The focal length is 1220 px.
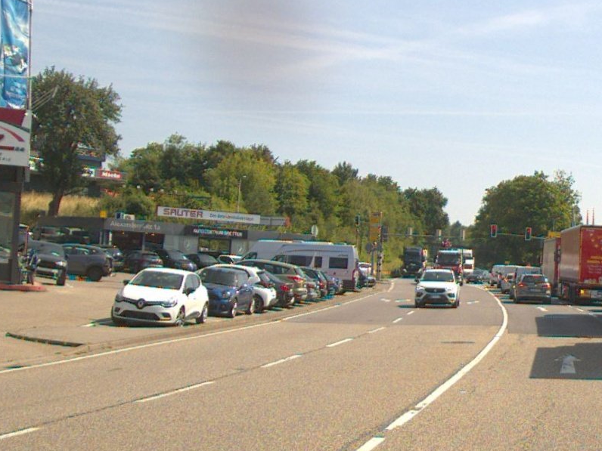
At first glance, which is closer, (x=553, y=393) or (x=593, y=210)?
(x=553, y=393)

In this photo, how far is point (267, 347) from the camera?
26.5m

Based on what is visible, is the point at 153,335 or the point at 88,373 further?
the point at 153,335

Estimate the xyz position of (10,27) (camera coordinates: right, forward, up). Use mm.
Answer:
(-8967, 40064, 5869)

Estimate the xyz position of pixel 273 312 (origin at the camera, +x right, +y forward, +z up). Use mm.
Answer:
(-922, 41799, -2820)

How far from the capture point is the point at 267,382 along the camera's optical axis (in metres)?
18.2

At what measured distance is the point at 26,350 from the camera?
77.8 ft

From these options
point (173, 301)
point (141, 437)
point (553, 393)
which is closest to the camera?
point (141, 437)

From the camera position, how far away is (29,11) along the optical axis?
4108cm

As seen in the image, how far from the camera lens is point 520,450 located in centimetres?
1066

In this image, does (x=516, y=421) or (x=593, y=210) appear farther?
(x=593, y=210)

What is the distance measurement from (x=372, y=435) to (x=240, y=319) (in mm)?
25003

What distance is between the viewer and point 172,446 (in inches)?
442

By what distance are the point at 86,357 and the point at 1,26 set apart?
19.2 m

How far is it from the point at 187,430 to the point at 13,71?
2955 cm

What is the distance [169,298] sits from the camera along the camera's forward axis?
32.2 metres

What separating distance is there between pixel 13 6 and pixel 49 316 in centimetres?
1190

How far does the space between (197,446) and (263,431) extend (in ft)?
3.63

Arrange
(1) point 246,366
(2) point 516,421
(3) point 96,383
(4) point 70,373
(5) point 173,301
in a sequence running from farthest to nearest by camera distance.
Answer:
(5) point 173,301 > (1) point 246,366 > (4) point 70,373 > (3) point 96,383 > (2) point 516,421

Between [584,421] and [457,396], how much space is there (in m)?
2.86

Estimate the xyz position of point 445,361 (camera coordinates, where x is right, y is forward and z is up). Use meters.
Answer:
(2.61, 21.98, -2.35)

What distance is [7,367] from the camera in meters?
21.0

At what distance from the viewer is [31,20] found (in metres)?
41.1
